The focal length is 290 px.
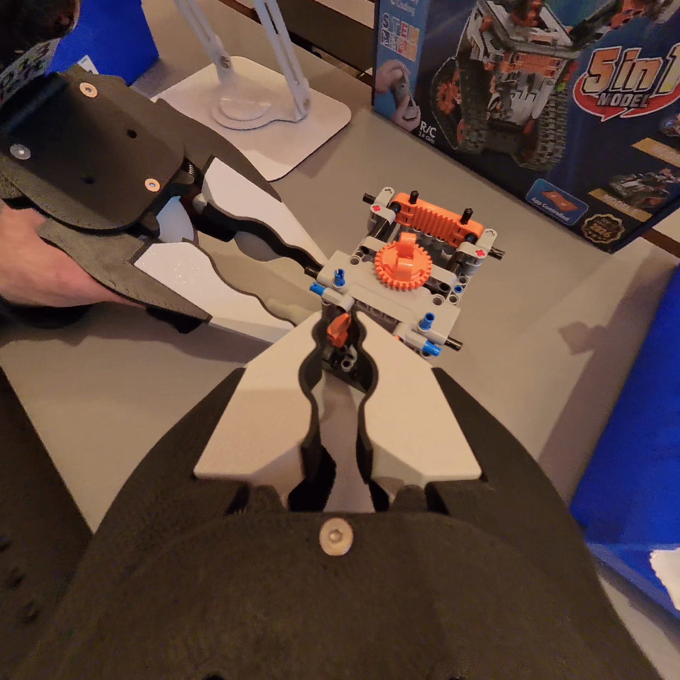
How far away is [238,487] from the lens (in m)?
0.06

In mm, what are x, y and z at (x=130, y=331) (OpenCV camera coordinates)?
(-179, -7, 243)

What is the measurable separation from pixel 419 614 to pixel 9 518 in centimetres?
25.9

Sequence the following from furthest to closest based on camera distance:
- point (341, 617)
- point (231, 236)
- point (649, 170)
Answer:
point (649, 170) > point (231, 236) > point (341, 617)

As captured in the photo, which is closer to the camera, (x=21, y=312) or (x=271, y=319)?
(x=271, y=319)

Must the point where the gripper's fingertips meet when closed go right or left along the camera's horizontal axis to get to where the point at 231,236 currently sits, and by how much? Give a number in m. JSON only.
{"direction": "left", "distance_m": 0.071}

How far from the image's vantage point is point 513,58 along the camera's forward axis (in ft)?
0.75

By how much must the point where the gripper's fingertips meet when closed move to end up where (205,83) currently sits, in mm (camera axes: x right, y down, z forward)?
(-179, -326, 226)

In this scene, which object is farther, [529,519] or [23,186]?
[23,186]

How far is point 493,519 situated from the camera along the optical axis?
0.183 ft

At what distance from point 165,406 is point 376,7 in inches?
16.42

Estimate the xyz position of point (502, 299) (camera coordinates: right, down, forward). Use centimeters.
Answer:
(14.5, -3.6, 25.5)

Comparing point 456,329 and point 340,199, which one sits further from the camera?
point 340,199

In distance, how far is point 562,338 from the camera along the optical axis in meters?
0.24

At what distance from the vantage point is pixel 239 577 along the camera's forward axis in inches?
1.76

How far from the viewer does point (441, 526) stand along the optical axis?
0.05m

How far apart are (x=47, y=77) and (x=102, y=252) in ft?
0.23

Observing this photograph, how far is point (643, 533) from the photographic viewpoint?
131 millimetres

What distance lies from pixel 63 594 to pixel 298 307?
22.7cm

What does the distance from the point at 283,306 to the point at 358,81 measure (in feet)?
1.17

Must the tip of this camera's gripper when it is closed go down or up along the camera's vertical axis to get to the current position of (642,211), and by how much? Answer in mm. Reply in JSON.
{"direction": "up", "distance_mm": 90}

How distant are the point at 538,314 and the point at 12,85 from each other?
0.33 meters

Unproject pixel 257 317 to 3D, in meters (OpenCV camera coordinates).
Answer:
(-0.046, -0.012, 0.157)

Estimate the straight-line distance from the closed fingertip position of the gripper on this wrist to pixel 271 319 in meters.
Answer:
0.04

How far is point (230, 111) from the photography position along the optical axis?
343 mm

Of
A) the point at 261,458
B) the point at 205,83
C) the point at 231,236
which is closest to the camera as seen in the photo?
the point at 261,458

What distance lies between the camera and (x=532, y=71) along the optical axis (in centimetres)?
22.4
